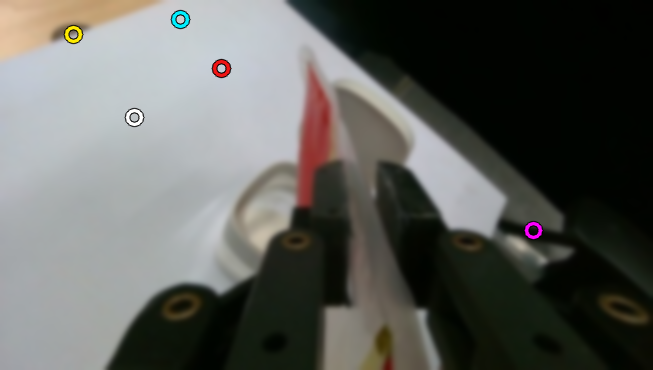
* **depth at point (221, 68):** 0.391 m.
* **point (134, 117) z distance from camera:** 0.327 m.
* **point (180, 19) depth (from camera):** 0.400 m.
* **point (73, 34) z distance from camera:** 0.362 m.
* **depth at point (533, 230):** 1.297 m.
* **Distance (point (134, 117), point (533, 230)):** 1.412 m.
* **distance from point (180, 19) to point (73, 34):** 0.114 m.
